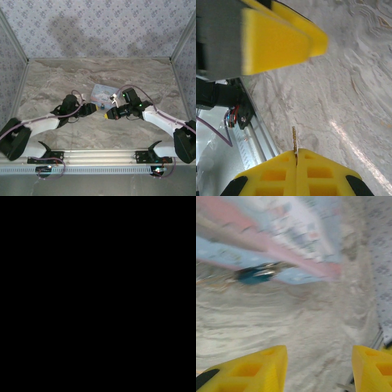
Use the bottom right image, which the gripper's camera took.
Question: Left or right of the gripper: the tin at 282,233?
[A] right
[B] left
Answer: B

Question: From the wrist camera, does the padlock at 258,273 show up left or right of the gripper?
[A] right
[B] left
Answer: B

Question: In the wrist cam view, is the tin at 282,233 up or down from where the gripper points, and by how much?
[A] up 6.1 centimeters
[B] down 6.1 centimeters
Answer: A

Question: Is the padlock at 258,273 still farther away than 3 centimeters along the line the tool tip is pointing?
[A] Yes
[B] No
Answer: A

